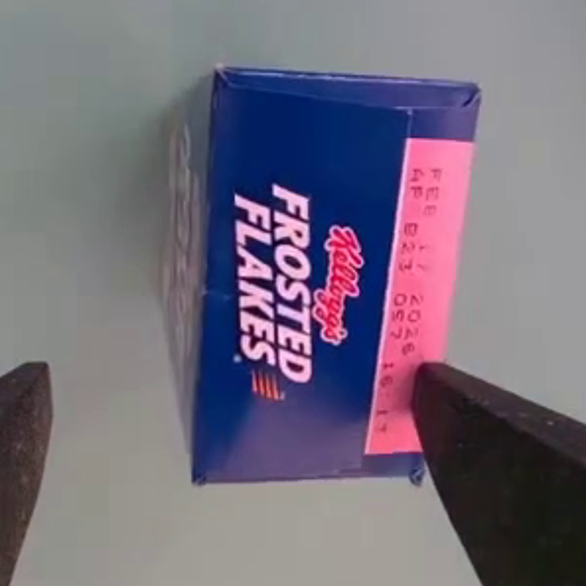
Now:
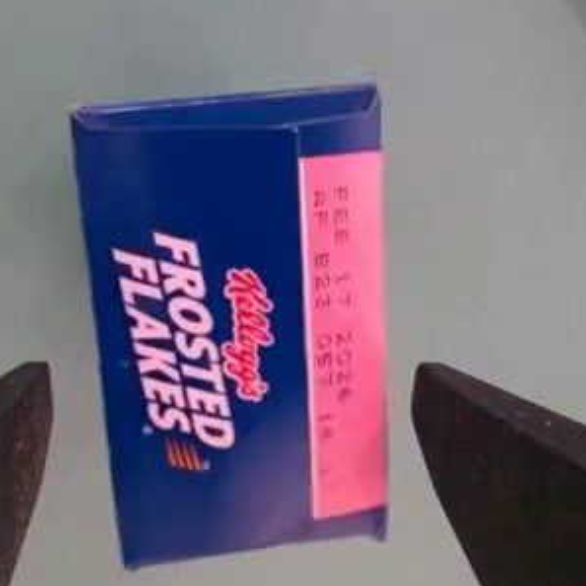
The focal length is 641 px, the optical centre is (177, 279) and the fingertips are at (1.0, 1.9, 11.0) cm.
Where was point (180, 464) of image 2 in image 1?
[261, 392]
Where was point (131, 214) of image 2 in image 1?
[256, 166]
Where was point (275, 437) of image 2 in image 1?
[344, 378]
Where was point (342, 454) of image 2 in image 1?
[397, 400]
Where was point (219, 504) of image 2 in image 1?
[287, 431]
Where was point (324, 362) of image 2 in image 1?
[397, 317]
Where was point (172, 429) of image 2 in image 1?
[259, 360]
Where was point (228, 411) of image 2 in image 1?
[310, 350]
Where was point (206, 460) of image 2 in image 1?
[283, 391]
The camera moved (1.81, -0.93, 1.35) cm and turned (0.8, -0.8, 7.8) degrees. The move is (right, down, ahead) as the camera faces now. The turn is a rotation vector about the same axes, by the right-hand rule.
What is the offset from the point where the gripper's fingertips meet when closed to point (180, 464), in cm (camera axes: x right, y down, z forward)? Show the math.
In image 1: (261, 392)
Lens distortion: small
Without the rotation = (261, 392) rotated by (-0.8, 0.8, -7.8) degrees = (286, 388)
Parallax in x = 286 - 180 = 106 px
Pixels from centre = 286 - 177 = 109 px
Depth = (focal length * move right - pixels from centre * move ahead) / parallax = (641 * 1.81 - 109 * 1.35) / 106 = (1160.21 - 147.15) / 106 = 1013.06 / 106 = 9.6 cm
Right of the camera = (x - centre x) * depth / focal length = (180 - 177) * 9.6 / 641 = 0.0 cm
Down from the camera = (y - centre y) * depth / focal length = (464 - 279) * 9.6 / 641 = 2.8 cm
From the fingertips = (right, down, depth) - fingertips = (0.0, 2.8, 9.6) - (1.0, 1.9, 11.0) = (-1.0, 0.9, -1.4) cm
Would closing now pinch that exact spot? yes
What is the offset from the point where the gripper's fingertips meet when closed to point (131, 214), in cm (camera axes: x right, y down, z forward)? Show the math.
In image 1: (256, 166)
Lens distortion: small
Without the rotation = (256, 166) rotated by (-0.8, 0.8, -7.8) degrees = (249, 165)
Parallax in x = 249 - 131 = 118 px
Pixels from centre = 249 - 177 = 72 px
Depth = (focal length * move right - pixels from centre * move ahead) / parallax = (641 * 1.81 - 72 * 1.35) / 118 = (1160.21 - 97.2) / 118 = 1063.01 / 118 = 9.0 cm
Right of the camera = (x - centre x) * depth / focal length = (131 - 177) * 9.0 / 641 = -0.6 cm
Down from the camera = (y - centre y) * depth / focal length = (214 - 279) * 9.0 / 641 = -0.9 cm
From the fingertips = (right, down, depth) - fingertips = (-0.6, -0.9, 9.0) - (1.0, 1.9, 11.0) = (-1.6, -2.8, -2.0) cm
Would closing now pinch that exact spot? no
